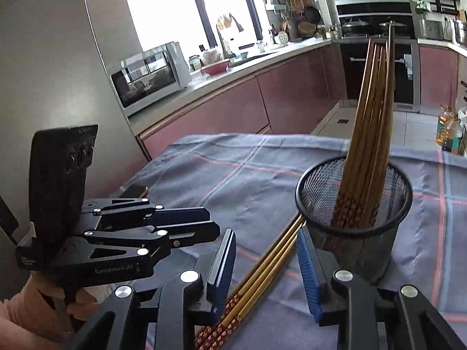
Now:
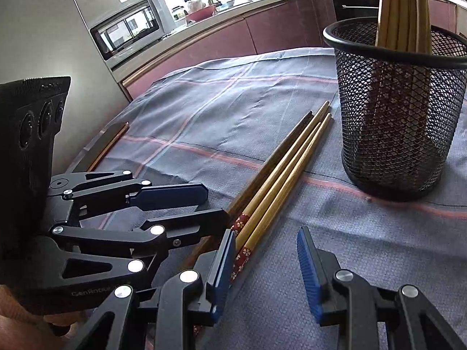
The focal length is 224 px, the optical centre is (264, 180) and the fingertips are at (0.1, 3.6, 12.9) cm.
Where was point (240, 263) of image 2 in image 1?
[233, 326]
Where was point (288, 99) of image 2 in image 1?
[281, 195]
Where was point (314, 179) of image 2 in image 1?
[289, 272]
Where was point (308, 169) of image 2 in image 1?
[286, 263]
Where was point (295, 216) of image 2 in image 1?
[273, 298]
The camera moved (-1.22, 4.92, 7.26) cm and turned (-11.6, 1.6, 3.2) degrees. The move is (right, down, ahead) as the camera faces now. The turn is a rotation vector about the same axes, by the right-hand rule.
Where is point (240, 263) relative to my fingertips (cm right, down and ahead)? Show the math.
In image 1: (233, 326)
Lens distortion: too large to triangulate
Estimated depth ~ 12.9 cm
Right of the camera ~ -1.5 cm
Down from the camera ~ 5.1 cm
From the fingertips = (right, down, depth) - fingertips = (-1.5, 5.1, 12.9) - (0.1, 3.6, 12.9) = (-1.6, 1.5, 0.0) cm
Is that point where the fingertips would close? maybe
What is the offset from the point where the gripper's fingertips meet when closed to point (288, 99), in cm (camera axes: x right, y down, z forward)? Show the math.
In image 1: (281, 195)
Lens distortion: too large to triangulate
Estimated depth ~ 24.2 cm
Right of the camera ~ 2.6 cm
Down from the camera ~ -9.3 cm
From the fingertips = (right, down, depth) - fingertips = (2.6, -9.3, 24.2) - (0.1, 3.6, 12.9) = (2.5, -12.9, 11.3) cm
Is that point where the fingertips would close? no
